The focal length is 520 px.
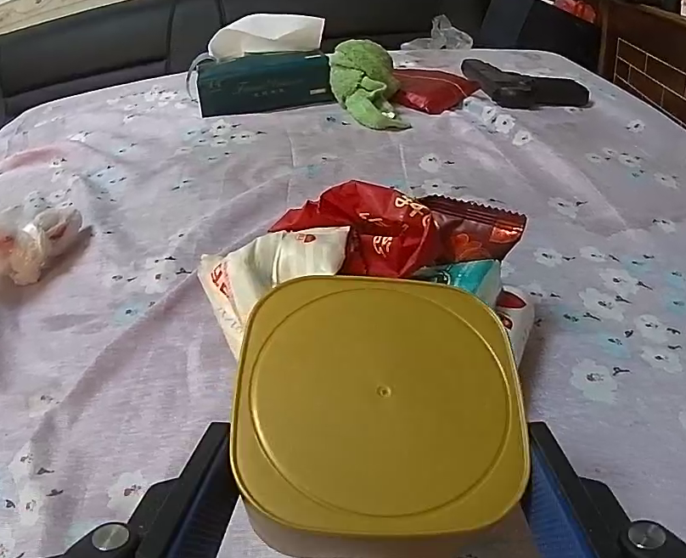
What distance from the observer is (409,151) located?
0.417 m

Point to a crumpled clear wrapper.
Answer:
(14,245)

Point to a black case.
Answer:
(522, 83)

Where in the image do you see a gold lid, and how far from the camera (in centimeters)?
(379, 401), 10.8 centimeters

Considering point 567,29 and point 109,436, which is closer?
point 109,436

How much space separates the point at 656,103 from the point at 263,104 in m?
0.944

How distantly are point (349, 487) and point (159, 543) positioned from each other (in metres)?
0.039

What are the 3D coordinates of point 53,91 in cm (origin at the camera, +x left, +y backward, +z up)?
(95.1, -144.0, 61.3)

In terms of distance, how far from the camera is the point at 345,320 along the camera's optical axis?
120 millimetres

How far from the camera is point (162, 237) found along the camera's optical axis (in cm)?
34.2

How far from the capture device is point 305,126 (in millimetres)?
487

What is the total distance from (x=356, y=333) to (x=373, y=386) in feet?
0.045

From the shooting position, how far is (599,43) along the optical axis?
125.1 cm

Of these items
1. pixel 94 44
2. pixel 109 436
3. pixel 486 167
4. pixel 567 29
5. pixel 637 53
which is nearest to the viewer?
pixel 109 436

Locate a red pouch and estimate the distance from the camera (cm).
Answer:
(432, 88), 52.3 cm

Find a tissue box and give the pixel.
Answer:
[260,79]

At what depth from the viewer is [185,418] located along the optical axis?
8.39 inches

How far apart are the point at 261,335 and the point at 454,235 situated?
0.412 ft

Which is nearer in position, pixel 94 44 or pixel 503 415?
pixel 503 415

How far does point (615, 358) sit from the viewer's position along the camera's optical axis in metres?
0.224

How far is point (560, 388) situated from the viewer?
0.213 meters

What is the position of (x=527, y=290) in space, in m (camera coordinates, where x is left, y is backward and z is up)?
(-0.100, -0.270, -0.006)

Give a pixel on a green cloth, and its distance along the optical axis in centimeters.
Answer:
(366, 79), 49.9 centimeters
